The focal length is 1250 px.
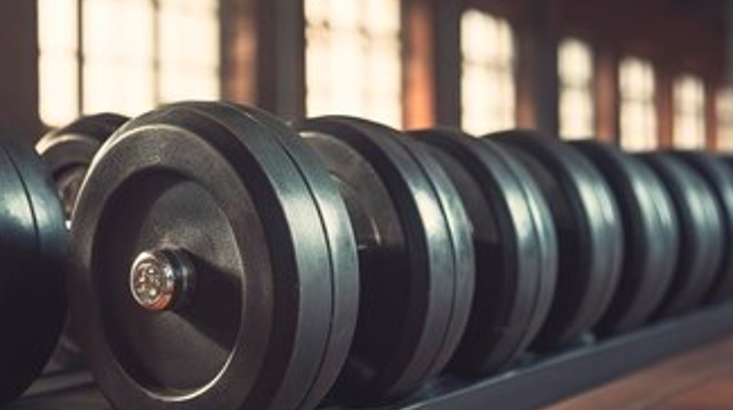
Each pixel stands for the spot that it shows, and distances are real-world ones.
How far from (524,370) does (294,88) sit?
5.51 meters

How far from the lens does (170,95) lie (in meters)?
6.29

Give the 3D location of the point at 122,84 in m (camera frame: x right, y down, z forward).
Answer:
(-1.19, -0.59, 6.02)

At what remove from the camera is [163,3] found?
20.3ft

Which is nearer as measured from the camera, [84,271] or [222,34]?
[84,271]

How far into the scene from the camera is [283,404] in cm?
97

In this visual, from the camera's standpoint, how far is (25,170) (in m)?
1.13

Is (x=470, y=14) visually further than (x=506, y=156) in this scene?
Yes

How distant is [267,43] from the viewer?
21.9ft

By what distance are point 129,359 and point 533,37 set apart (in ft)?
28.3

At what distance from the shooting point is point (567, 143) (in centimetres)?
181

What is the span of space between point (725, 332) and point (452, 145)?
100 centimetres

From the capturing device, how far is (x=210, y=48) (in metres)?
6.52

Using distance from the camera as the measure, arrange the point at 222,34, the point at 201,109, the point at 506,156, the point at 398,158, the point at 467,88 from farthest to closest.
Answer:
the point at 467,88
the point at 222,34
the point at 506,156
the point at 398,158
the point at 201,109

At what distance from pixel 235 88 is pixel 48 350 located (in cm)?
553

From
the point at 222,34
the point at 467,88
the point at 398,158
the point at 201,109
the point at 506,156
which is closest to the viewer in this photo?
the point at 201,109

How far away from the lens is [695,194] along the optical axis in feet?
6.68

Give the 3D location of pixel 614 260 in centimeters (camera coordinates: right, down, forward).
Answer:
(32, 7, 162)

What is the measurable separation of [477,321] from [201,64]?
529cm

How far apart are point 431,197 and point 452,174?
19 centimetres

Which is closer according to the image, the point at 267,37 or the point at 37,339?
the point at 37,339

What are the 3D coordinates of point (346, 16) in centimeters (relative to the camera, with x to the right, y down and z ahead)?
(-12, -114, 754)

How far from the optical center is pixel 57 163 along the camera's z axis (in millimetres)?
1493
